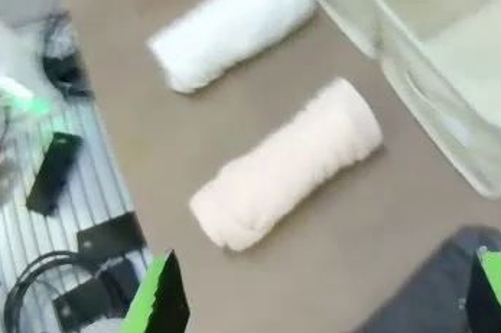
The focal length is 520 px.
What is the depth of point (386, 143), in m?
0.594
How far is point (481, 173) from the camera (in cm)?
52.5
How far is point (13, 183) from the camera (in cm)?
84.8
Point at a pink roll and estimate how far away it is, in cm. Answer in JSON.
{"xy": [335, 131], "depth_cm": 53.0}
